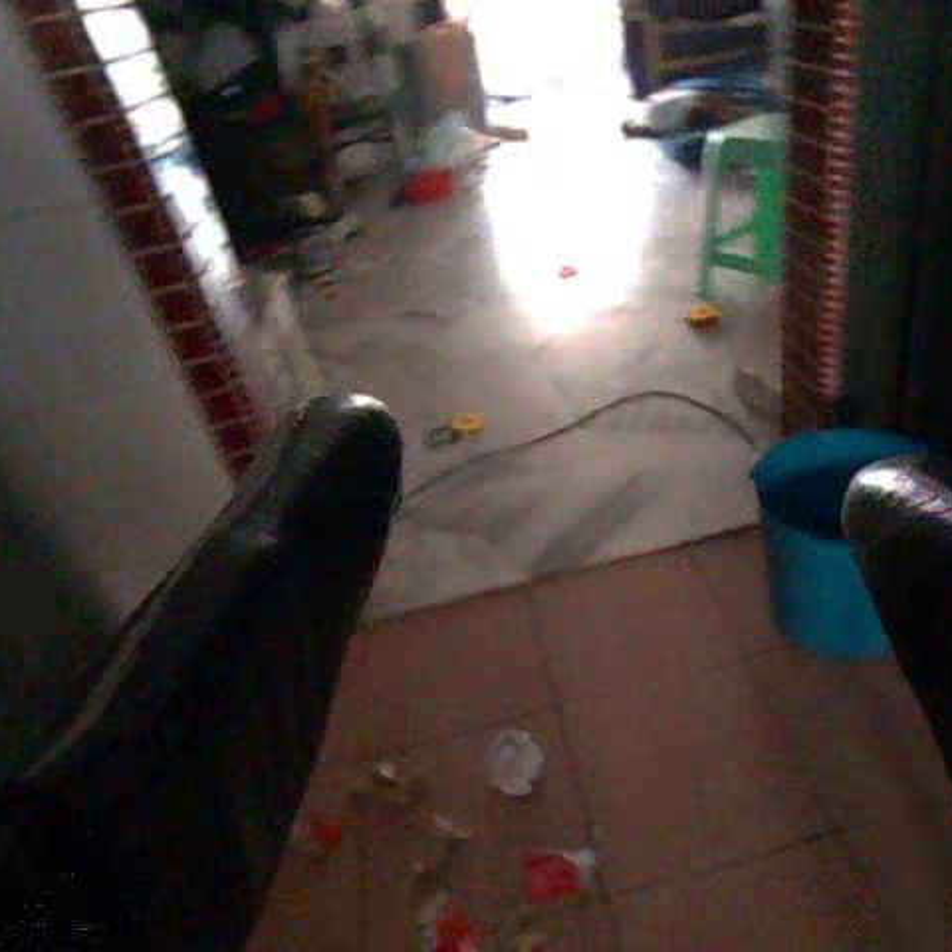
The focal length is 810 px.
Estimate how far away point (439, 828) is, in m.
1.03
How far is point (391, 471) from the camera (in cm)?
10.5
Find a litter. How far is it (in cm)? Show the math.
Position in the image: (516, 758)
Edge pixels: (499, 790), (528, 734)
Size in pixels = sqrt((528 - 499)^2 + (790 - 734)^2) = 63 px
True size ≈ 8.2 cm
Distance from the camera = focal length * true size / size in pixels = 810 * 8.2 / 63 = 105.4 cm
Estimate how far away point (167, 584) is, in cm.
6.8
